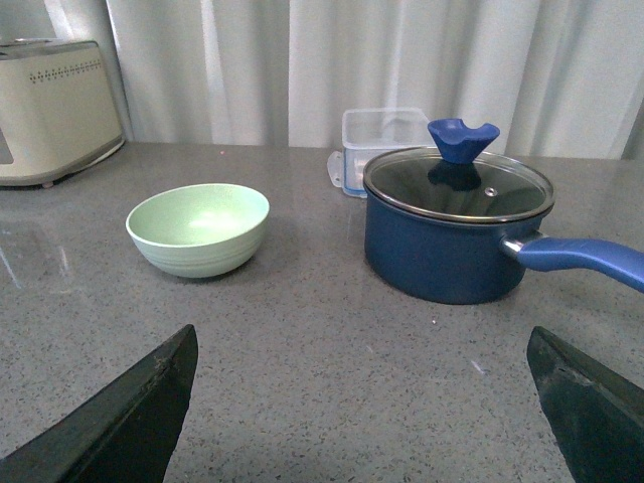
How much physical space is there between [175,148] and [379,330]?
1.913ft

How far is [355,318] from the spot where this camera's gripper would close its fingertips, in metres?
0.24

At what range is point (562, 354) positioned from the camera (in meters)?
0.09

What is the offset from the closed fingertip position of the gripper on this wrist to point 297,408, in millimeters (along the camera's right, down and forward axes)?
(-24, 84, 162)

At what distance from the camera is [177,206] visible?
431 mm

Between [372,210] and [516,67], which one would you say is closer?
[372,210]

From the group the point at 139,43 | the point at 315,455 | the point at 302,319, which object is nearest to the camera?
the point at 315,455

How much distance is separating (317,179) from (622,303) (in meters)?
0.41

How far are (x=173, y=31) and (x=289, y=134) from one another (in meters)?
0.26

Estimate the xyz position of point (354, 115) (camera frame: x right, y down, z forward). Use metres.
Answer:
(0.056, -0.230, 0.700)

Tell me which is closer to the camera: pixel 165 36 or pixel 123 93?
pixel 165 36

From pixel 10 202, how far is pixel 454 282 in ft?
1.90

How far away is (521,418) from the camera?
0.26 metres

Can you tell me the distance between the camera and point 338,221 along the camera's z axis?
0.49m

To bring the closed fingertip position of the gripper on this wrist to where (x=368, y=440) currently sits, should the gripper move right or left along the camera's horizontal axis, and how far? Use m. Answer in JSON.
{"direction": "right", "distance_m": 0.020}

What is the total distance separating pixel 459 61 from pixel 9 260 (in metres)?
0.69

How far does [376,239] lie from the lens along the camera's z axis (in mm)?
373

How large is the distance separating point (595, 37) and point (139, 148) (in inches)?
30.84

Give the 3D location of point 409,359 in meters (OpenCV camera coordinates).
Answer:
(0.065, 0.085, 0.298)

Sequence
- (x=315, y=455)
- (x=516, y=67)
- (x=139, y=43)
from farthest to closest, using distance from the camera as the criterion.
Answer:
(x=139, y=43), (x=516, y=67), (x=315, y=455)

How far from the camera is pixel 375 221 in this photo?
366 mm

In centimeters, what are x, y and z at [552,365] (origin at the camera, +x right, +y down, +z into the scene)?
(5.2, 2.7, 9.0)

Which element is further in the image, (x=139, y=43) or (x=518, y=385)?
(x=139, y=43)

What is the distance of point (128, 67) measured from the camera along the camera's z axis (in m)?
0.70

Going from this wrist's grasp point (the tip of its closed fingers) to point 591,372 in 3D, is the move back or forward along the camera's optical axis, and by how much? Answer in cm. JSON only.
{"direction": "back", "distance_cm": 2.0}

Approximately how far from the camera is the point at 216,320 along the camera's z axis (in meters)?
0.34

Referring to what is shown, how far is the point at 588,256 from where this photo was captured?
0.26 m
